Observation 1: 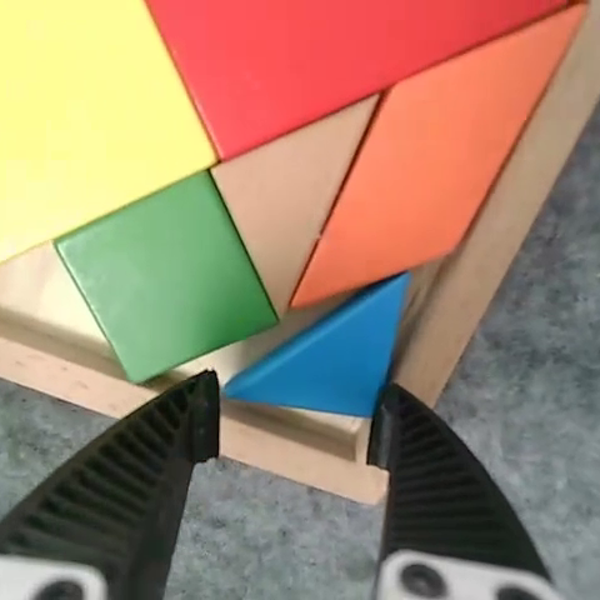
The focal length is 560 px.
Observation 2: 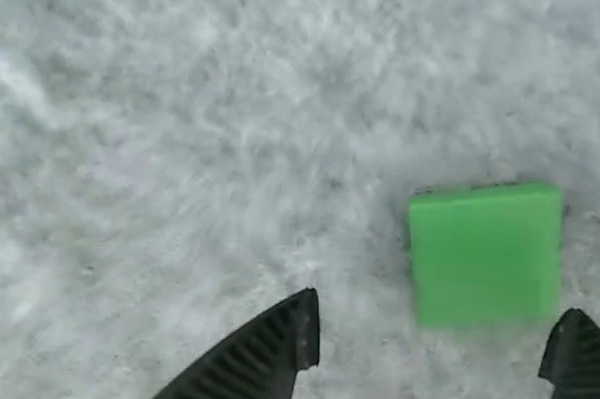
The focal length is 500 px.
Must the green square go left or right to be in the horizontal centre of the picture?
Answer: Left.
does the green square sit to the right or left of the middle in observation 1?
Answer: Left.
